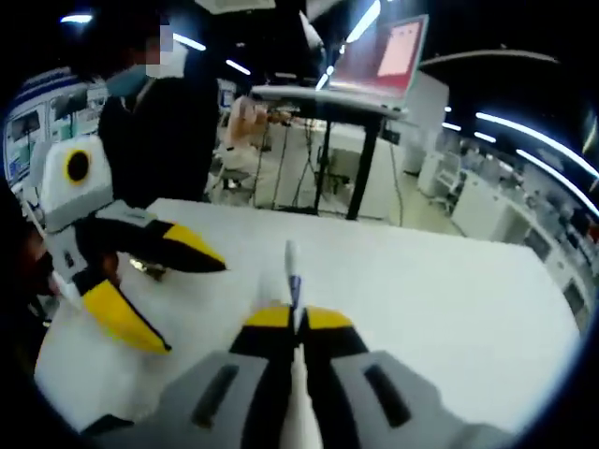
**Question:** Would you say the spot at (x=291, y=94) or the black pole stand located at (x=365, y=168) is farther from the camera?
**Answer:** The black pole stand located at (x=365, y=168)

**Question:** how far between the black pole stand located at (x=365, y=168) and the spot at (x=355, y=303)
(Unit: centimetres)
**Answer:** 46.0 centimetres

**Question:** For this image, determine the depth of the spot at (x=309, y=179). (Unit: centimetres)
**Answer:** 168.7 centimetres

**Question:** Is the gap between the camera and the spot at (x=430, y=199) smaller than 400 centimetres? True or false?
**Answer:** True

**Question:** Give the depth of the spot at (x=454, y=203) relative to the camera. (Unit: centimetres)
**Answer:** 232.9 centimetres

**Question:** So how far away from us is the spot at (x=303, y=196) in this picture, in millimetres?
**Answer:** 1733 millimetres

